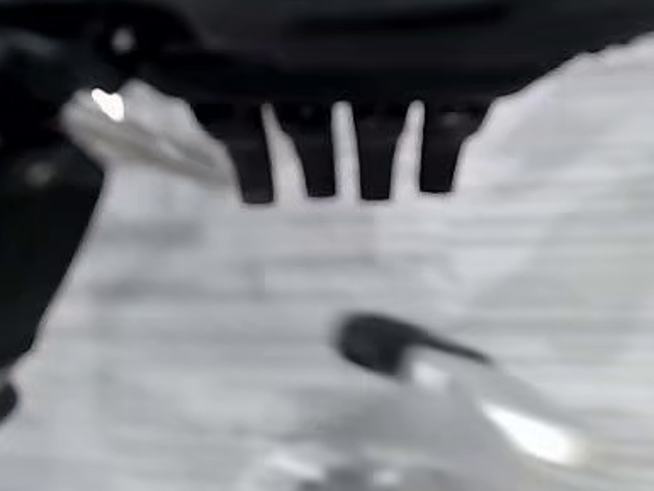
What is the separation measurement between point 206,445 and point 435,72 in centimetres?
70.9

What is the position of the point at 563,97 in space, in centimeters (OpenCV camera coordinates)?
(25.5, -16.0, 52.3)

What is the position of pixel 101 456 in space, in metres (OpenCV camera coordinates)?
(-0.312, 0.291, 0.775)

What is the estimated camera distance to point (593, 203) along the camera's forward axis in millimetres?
516

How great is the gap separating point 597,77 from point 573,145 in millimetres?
76

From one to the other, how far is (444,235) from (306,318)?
197mm

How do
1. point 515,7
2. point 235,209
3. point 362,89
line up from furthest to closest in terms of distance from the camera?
1. point 235,209
2. point 362,89
3. point 515,7

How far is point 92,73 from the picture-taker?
7.3 centimetres

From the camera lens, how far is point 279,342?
2.145 ft

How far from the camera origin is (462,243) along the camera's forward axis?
1.868ft

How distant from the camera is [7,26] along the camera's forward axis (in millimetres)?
60

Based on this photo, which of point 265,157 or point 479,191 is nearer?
point 265,157

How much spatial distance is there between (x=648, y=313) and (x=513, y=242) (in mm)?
148

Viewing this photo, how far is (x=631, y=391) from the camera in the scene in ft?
1.678

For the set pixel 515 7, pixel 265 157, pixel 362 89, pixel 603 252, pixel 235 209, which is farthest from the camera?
pixel 235 209

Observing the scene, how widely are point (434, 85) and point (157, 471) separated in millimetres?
771

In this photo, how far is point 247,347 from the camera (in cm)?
67.1

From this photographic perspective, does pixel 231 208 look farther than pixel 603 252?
Yes

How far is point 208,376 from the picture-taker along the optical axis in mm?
695

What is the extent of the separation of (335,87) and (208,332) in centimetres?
65.2

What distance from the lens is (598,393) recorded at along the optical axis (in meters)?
0.523

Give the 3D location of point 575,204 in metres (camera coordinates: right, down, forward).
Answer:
(0.264, -0.043, 0.523)
